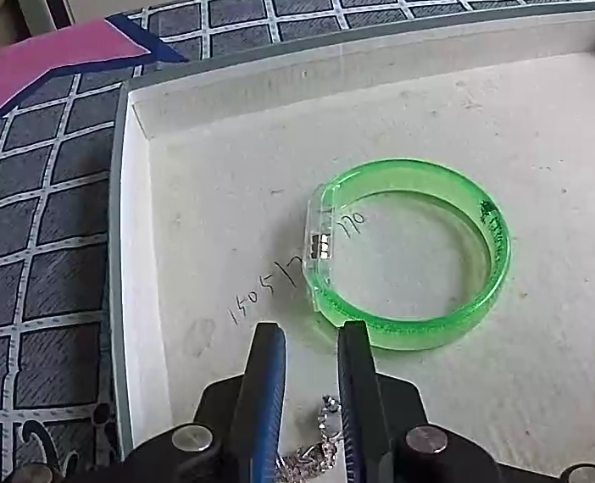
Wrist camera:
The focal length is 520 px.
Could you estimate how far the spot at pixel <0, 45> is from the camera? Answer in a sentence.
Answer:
The spot at pixel <0, 45> lies at roughly 82.8 cm from the camera.
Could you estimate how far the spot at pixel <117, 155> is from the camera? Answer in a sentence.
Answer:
The spot at pixel <117, 155> lies at roughly 19.6 cm from the camera.
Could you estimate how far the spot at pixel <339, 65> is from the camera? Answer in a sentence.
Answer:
The spot at pixel <339, 65> lies at roughly 24.0 cm from the camera.
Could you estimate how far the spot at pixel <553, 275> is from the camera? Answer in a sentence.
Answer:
The spot at pixel <553, 275> lies at roughly 17.7 cm from the camera.
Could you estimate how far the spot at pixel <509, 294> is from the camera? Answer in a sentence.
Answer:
The spot at pixel <509, 294> lies at roughly 17.5 cm from the camera.
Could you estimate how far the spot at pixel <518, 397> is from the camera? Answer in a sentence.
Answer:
The spot at pixel <518, 397> lies at roughly 15.2 cm from the camera.
